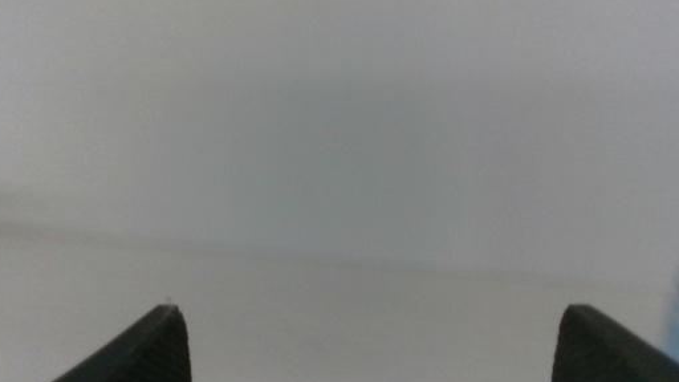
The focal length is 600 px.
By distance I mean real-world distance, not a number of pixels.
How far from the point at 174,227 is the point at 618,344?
57.6 centimetres

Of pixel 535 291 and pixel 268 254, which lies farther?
pixel 268 254

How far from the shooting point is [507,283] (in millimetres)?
562

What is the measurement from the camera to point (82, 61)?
0.588 metres

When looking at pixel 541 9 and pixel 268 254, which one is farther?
pixel 268 254

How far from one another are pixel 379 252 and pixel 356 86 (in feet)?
0.533

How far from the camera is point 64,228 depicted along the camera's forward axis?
0.668m

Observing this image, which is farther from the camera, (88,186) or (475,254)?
(88,186)

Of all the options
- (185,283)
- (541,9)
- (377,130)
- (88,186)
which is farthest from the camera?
(88,186)

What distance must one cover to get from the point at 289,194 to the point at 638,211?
0.310m

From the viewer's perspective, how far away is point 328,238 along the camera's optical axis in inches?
23.23

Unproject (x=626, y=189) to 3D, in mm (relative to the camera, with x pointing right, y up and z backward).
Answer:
(241, 2, -508)

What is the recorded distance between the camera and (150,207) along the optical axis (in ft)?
2.065

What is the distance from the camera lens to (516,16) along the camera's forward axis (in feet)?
1.585

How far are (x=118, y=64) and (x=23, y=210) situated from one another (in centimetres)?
22.3

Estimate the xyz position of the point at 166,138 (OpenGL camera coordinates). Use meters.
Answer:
(-0.173, 0.052, -0.597)

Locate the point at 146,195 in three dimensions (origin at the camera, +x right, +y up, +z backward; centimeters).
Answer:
(-20.2, -0.5, -62.6)

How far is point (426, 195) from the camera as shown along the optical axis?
0.551m

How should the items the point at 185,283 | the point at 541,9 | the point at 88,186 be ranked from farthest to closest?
1. the point at 88,186
2. the point at 185,283
3. the point at 541,9

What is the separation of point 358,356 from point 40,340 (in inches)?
10.19

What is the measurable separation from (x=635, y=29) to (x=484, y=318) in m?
0.259

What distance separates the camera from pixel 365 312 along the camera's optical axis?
0.521m

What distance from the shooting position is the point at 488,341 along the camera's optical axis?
1.562 ft
